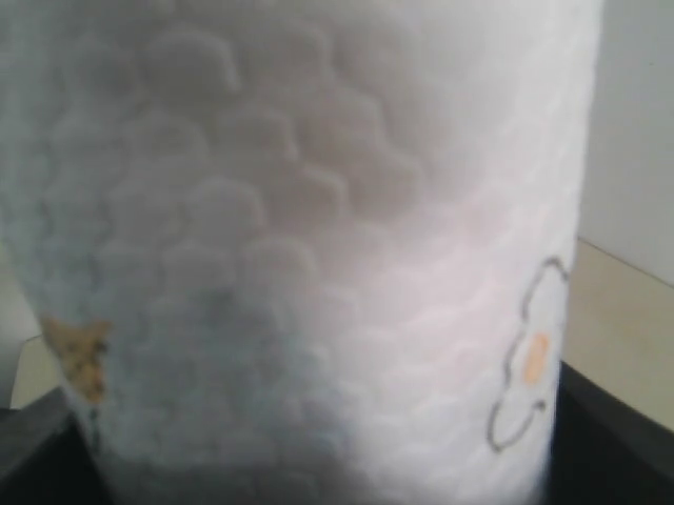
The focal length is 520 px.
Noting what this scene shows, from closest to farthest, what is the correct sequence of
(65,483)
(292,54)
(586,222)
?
1. (292,54)
2. (65,483)
3. (586,222)

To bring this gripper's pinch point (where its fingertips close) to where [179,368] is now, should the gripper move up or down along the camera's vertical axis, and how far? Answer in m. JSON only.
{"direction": "up", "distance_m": 0.017}

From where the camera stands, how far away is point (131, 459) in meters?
0.063

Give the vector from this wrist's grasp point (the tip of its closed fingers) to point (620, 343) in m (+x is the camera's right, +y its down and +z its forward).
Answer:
(0.282, 0.080, 0.397)

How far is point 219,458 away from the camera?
6.0cm

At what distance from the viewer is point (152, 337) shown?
5.6 cm

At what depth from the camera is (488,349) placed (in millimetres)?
60

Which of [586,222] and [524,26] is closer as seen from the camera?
[524,26]

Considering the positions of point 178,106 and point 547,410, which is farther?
point 547,410

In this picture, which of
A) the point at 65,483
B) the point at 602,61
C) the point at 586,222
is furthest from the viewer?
the point at 586,222

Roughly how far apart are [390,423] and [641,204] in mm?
616

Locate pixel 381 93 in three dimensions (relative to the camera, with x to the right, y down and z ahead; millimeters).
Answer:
(4, -13, 48)

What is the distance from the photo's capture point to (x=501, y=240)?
5.7 cm

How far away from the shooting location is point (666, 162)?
529 millimetres

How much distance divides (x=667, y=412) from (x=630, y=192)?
0.248 m

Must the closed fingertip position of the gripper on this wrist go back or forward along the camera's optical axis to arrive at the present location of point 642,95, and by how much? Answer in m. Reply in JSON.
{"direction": "forward", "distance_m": 0.406}

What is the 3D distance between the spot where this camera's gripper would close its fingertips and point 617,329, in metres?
0.510

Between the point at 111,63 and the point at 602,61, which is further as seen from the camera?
the point at 602,61

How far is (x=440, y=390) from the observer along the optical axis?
0.059 m

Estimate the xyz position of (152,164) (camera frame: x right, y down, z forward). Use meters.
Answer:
(-0.018, -0.006, 0.050)

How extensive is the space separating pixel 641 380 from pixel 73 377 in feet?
1.735

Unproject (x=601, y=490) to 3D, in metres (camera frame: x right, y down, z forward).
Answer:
(0.036, 0.035, 0.071)

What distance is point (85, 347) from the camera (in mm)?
58

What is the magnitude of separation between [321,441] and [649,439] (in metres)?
0.043

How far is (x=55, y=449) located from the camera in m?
0.065

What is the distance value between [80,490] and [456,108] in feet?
0.224
